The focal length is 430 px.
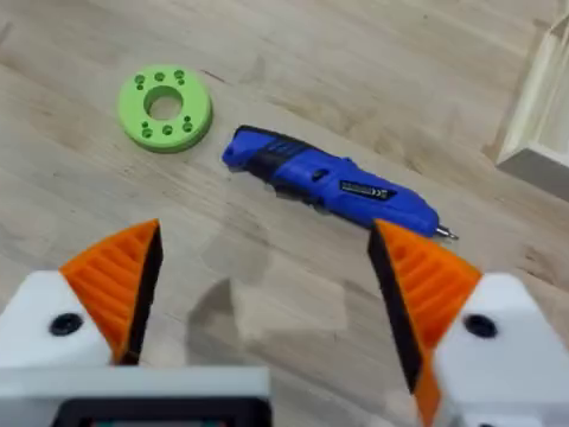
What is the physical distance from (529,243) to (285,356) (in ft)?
0.862

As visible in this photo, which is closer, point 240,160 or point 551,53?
point 240,160

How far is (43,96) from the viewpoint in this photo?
0.422 m

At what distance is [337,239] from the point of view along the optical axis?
41.8cm

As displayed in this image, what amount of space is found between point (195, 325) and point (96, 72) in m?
0.273

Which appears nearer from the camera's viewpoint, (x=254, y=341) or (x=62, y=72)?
(x=254, y=341)

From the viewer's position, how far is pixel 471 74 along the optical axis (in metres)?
0.479

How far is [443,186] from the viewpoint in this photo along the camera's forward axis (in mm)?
443

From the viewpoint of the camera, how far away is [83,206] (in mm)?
400

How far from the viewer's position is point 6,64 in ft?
1.397

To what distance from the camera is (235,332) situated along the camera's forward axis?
38.8 centimetres

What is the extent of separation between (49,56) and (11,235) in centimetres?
18.8

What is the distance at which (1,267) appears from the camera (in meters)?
0.380

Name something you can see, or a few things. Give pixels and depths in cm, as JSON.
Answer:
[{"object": "screwdriver", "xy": [328, 189], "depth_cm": 38.8}]

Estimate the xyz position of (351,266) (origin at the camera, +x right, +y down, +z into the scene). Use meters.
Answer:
(0.063, 0.050, 0.413)

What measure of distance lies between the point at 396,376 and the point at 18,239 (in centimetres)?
36.4

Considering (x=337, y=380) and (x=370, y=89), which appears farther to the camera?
(x=370, y=89)

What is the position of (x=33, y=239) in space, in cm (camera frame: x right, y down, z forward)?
(-23.1, 2.4, 38.8)
